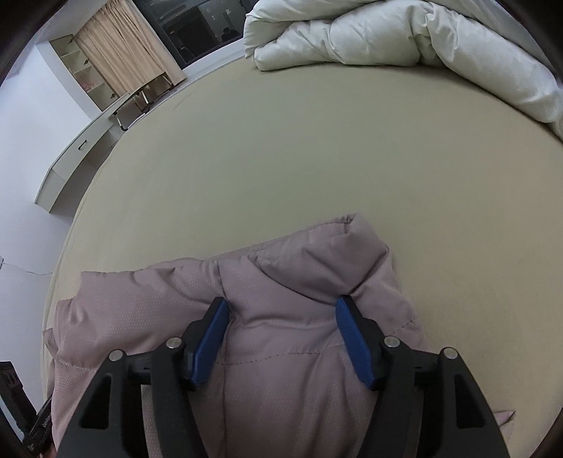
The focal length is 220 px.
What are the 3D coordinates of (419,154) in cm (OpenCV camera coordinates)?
(11.7, -7.6, 14.5)

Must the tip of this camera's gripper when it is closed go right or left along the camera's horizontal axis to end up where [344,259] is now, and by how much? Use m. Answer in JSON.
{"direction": "right", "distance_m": 0.032}

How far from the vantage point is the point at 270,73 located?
0.41m

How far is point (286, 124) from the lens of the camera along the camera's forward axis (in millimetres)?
236

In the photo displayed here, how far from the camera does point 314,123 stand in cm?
21.8

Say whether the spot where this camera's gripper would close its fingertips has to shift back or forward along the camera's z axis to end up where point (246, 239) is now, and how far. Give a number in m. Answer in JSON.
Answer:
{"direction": "forward", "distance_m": 0.033}

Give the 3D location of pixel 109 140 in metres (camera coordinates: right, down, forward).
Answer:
(-1.635, -0.979, 1.393)

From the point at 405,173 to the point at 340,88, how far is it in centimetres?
20.9

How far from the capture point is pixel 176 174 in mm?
269

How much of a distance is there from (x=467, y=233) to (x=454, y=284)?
0.124 ft

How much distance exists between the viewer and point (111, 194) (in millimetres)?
378

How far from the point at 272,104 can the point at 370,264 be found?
29.5cm

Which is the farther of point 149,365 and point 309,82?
point 309,82

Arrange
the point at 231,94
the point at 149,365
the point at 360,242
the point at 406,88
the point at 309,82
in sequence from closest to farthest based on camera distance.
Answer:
the point at 149,365 < the point at 360,242 < the point at 406,88 < the point at 309,82 < the point at 231,94

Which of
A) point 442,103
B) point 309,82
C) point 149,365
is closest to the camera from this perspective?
point 149,365

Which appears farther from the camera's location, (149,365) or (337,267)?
(337,267)

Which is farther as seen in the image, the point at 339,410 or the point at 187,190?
the point at 187,190

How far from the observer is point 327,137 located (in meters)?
0.20

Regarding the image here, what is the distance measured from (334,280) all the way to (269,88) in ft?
1.29

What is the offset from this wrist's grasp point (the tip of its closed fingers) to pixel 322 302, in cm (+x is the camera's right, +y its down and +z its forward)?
(2.1, -0.4, -1.4)

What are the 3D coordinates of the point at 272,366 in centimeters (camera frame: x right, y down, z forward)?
(-0.5, 6.4, 10.0)

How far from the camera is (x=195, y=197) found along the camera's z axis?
0.718 feet

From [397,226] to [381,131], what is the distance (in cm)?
11.4

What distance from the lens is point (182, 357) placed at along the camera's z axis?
7.0 centimetres

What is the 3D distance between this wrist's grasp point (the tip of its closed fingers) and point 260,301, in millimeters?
17

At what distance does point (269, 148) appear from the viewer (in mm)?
219

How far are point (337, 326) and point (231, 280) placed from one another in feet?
0.22
